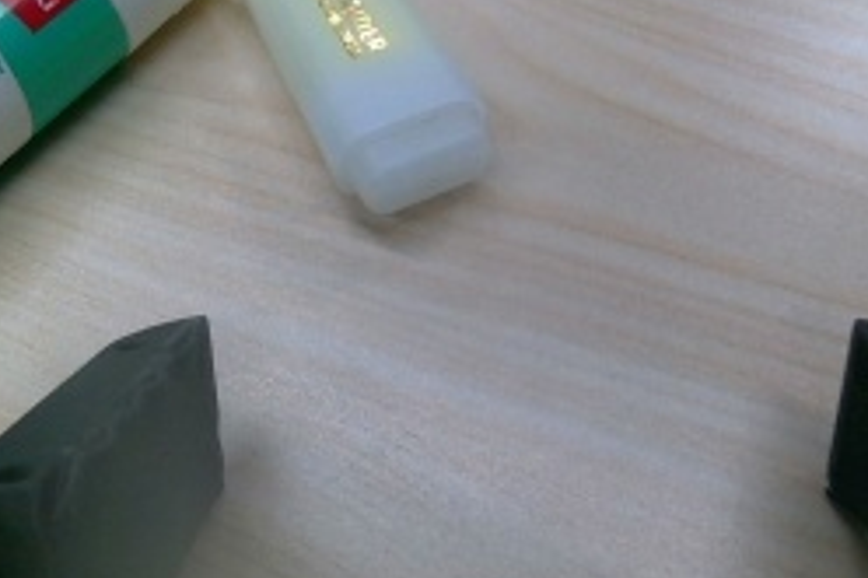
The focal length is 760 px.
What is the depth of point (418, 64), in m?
0.117
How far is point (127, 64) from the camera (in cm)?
13.8
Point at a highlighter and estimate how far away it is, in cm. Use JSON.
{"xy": [386, 96], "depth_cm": 11.4}
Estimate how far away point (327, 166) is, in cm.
12.7
